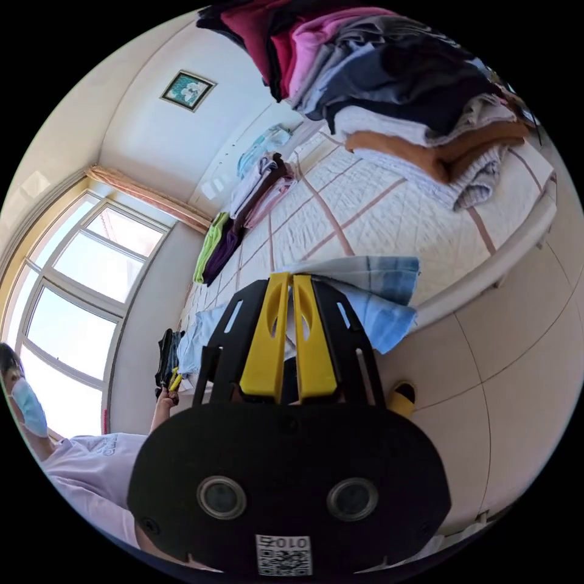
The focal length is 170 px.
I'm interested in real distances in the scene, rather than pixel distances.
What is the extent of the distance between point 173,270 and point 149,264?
0.921ft

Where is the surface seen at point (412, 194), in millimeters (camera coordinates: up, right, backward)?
(162, 188, -200)

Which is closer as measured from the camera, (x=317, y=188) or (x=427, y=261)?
(x=427, y=261)

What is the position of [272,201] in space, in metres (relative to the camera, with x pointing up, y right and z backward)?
(0.384, -0.078, -0.611)

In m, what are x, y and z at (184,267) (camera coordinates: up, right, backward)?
(0.357, -1.263, -1.757)

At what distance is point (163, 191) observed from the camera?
174.2 centimetres

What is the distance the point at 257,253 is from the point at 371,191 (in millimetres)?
393

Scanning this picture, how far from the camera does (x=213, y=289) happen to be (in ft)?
2.714

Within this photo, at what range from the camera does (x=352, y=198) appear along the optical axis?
0.301 m

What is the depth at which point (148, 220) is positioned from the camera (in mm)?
1763

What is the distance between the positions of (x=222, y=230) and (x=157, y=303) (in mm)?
1262

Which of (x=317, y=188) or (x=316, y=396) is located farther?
(x=317, y=188)

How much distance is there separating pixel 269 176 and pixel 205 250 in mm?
478

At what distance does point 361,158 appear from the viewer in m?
0.337

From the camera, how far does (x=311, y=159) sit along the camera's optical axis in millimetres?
563

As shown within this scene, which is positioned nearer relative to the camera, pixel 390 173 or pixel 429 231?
pixel 429 231

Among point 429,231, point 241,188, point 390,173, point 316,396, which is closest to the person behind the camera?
point 316,396

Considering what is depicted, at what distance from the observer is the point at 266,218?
0.633 m

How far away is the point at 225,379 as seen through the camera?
62mm

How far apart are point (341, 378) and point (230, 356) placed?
0.157 ft

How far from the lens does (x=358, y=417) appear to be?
46 mm

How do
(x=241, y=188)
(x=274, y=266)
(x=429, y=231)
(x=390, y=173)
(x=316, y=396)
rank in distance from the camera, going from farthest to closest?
(x=241, y=188) > (x=274, y=266) > (x=390, y=173) > (x=429, y=231) > (x=316, y=396)

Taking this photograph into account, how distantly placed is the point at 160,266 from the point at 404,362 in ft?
7.406
